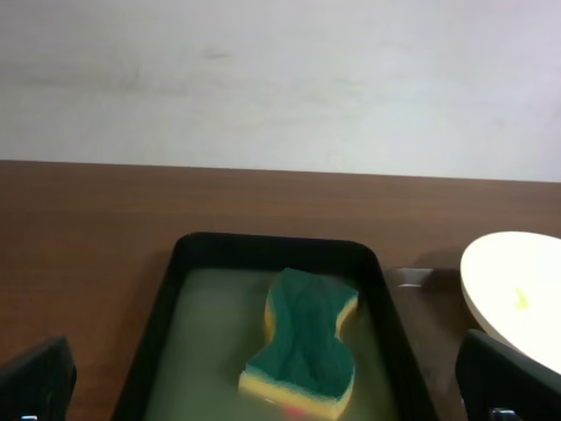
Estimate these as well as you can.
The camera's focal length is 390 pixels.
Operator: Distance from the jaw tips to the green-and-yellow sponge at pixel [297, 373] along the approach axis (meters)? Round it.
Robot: 0.12
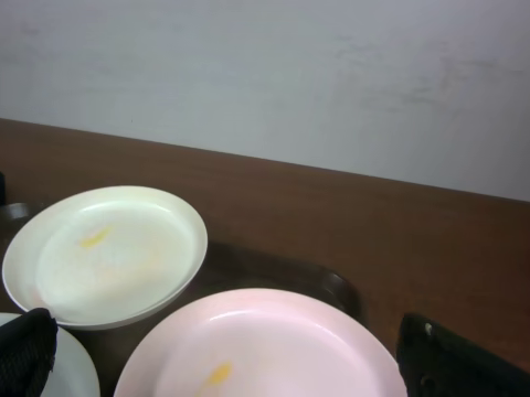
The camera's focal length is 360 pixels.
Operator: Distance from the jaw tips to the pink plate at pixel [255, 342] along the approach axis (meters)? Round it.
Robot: 0.14
